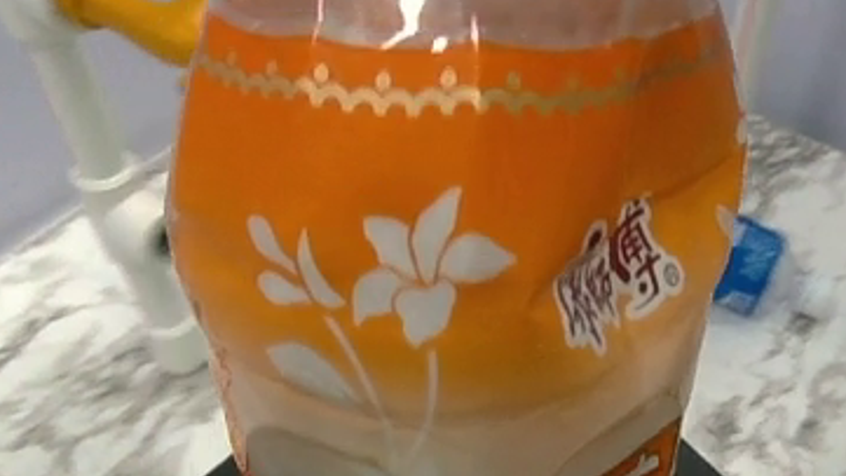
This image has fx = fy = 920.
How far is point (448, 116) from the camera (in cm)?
7.5
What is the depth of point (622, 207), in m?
0.09
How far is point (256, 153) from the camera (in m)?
0.08
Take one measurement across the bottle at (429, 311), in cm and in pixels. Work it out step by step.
Physical size ≈ 5.2 cm
Endpoints: (198, 311), (706, 311)
Size in pixels = 706 - 198 = 508 px
